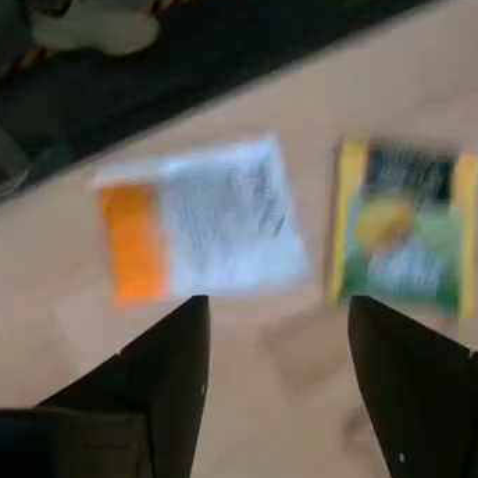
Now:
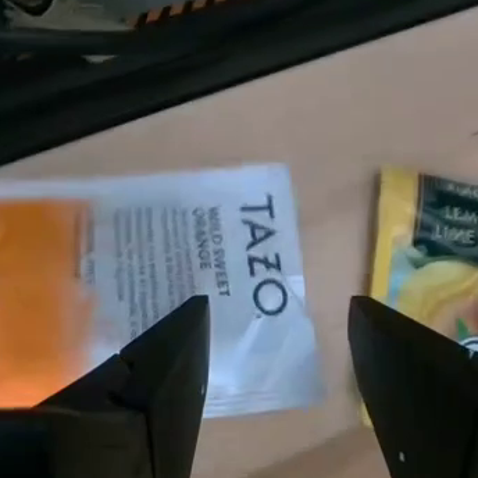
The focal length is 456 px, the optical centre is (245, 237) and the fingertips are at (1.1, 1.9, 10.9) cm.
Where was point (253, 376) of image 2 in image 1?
[262, 274]
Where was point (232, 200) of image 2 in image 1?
[242, 168]
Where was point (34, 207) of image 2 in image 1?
[124, 184]
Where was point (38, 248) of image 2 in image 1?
[130, 209]
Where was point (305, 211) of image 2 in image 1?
[292, 168]
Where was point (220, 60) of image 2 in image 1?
[233, 72]
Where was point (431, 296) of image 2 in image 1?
[377, 223]
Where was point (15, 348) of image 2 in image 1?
[126, 269]
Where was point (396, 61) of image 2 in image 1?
[355, 61]
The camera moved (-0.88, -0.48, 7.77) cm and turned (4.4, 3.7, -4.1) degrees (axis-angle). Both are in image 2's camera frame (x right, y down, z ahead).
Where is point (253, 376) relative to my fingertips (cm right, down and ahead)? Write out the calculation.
In image 1: (262, 274)
Lens distortion: small
With the camera's turn undone = (262, 274) rotated by (-4.4, -3.7, 4.1) degrees = (229, 310)
Shift in y = 310 - 376 = -66 px
Pixels from centre = 310 - 237 = 73 px
Depth = (focal length × move down - pixels from centre × move ahead) / shift = (456 × (-0.48) - 73 × 7.77) / (-66) = (-218.88 - 567.21) / (-66) = -786.09 / (-66) = 11.9 cm
Right of the camera = (x - centre x) × depth / focal length = (253 - 245) × 11.9 / 456 = 0.2 cm
Down from the camera = (y - centre y) × depth / focal length = (376 - 237) × 11.9 / 456 = 3.6 cm
From the fingertips = (right, down, depth) - fingertips = (0.2, 3.6, 11.9) - (1.1, 1.9, 10.9) = (-0.9, 1.7, 1.0) cm
Between the fingers? no
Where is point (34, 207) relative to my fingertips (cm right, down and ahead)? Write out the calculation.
In image 1: (124, 184)
Lens distortion: small
With the camera's turn undone = (124, 184) rotated by (-4.4, -3.7, 4.1) degrees = (96, 209)
Shift in x = 96 - 34 = 62 px
Pixels from centre = 96 - 245 = -149 px
Depth = (focal length × move right - pixels from centre × move ahead) / shift = (456 × (-0.88) - (-149) × 7.77) / 62 = (-401.28 - (-1157.73)) / 62 = 756.45 / 62 = 12.2 cm
Right of the camera = (x - centre x) × depth / focal length = (34 - 245) × 12.2 / 456 = -5.6 cm
Down from the camera = (y - centre y) × depth / focal length = (207 - 237) × 12.2 / 456 = -0.8 cm
From the fingertips = (right, down, depth) - fingertips = (-5.6, -0.8, 12.2) - (1.1, 1.9, 10.9) = (-6.7, -2.7, 1.3) cm
Between the fingers? no
